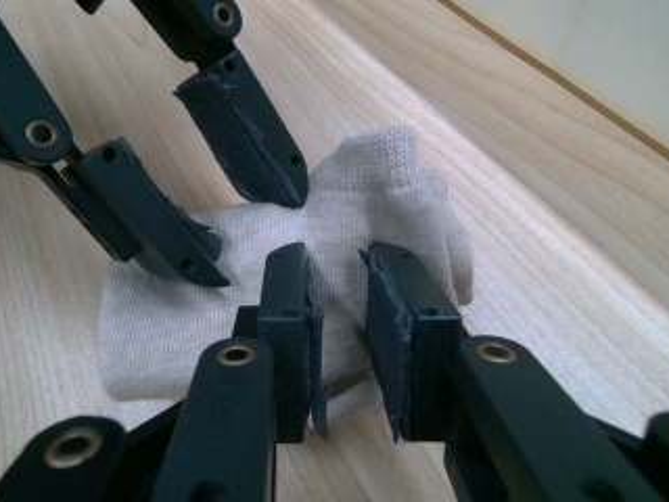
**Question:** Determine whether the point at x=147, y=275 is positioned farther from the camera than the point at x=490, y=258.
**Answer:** No

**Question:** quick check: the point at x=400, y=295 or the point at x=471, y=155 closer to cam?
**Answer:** The point at x=400, y=295

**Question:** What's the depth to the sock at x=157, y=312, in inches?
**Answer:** ~3.9 inches

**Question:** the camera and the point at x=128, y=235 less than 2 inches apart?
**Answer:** No

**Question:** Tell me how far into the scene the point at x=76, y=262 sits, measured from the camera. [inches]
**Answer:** ~5.5 inches

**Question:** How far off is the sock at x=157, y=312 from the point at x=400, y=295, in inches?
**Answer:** ~2.2 inches

